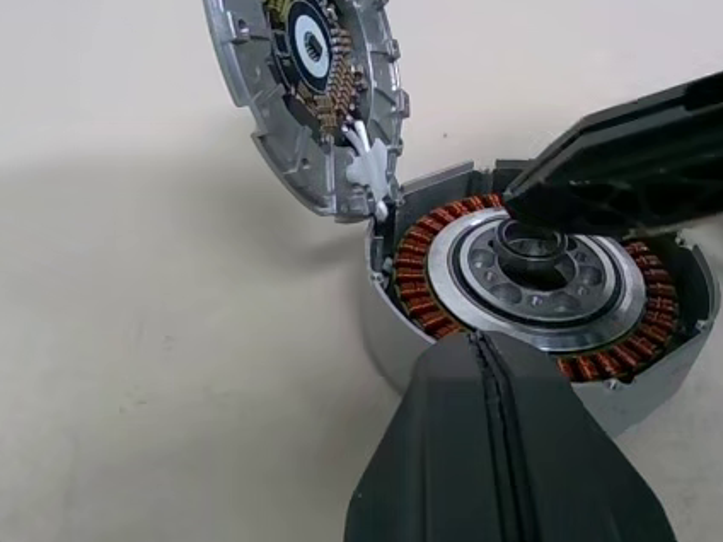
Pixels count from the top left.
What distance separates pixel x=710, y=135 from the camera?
5.3 inches
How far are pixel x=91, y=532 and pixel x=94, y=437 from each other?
1.0 inches
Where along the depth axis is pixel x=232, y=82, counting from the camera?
5.3 inches
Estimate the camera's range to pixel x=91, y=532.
5.6 inches
